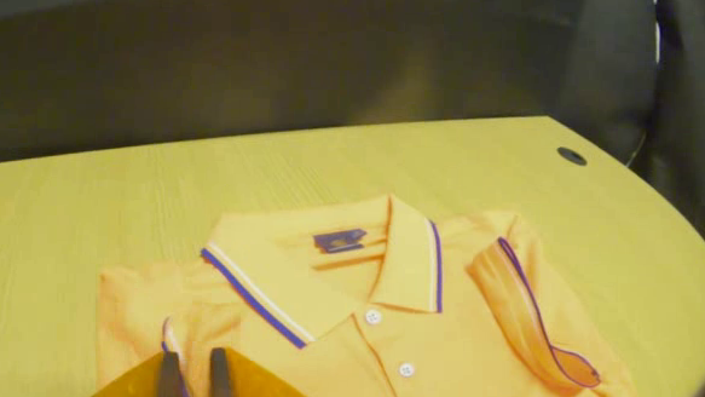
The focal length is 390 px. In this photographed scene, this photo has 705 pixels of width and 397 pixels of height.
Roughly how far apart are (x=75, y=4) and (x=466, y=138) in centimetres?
49.0

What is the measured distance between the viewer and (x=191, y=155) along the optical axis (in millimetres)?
361

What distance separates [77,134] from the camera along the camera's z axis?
31.6 cm

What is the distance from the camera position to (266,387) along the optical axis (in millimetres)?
111

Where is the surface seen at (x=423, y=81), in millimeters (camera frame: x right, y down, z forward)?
(102, -164, 479)

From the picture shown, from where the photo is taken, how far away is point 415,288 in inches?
10.05

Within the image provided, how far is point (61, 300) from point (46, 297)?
12mm

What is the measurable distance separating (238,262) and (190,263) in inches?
1.26

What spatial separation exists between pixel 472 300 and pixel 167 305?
204 mm

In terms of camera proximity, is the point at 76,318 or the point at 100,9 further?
the point at 100,9

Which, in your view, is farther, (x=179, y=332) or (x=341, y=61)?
(x=341, y=61)

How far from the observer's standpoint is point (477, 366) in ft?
0.699

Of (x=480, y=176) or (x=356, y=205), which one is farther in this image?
(x=480, y=176)

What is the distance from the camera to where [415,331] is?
22.6cm

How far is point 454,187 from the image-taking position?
1.335 ft

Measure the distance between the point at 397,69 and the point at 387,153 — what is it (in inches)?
4.60

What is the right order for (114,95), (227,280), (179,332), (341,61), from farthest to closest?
(341,61) > (114,95) > (227,280) > (179,332)

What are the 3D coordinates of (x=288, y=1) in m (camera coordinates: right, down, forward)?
(-0.045, -0.216, 0.332)

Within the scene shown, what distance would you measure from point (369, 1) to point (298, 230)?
0.286m

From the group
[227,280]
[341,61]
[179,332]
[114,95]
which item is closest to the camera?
[179,332]

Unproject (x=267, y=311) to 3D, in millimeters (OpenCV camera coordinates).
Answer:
(-46, 75, 215)

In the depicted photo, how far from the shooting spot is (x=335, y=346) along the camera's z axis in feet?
0.668

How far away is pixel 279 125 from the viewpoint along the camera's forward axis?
0.424m
